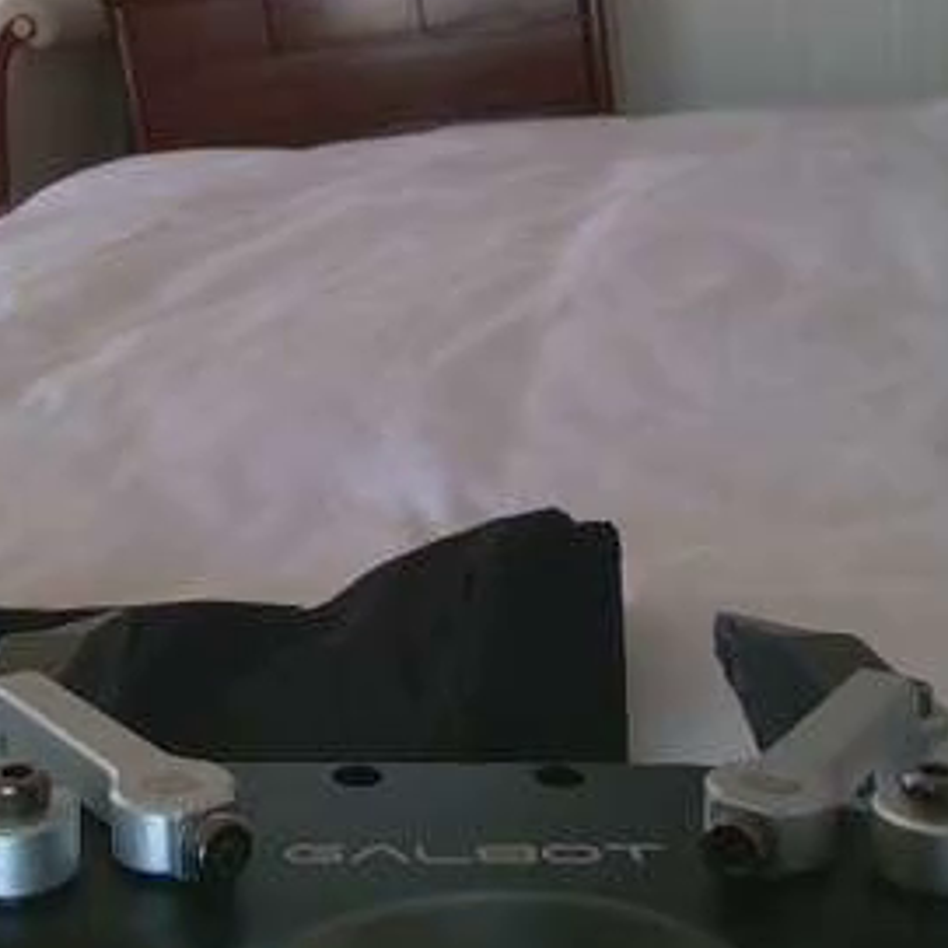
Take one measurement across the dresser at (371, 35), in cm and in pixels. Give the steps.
Actual size ≈ 113.3 cm
Edge pixels: (123, 62), (603, 11)
Size in pixels = sqrt((603 - 123)^2 + (62 - 11)^2) = 483 px
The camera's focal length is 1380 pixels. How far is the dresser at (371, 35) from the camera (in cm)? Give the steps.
Distance = focal length * actual size / size in pixels = 1380 * 113.3 / 483 = 323.7 cm
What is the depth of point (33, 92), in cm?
319.2
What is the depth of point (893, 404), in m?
0.55
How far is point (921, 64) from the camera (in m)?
3.32
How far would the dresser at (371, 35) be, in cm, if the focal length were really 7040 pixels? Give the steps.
Distance = focal length * actual size / size in pixels = 7040 * 113.3 / 483 = 1651.4 cm
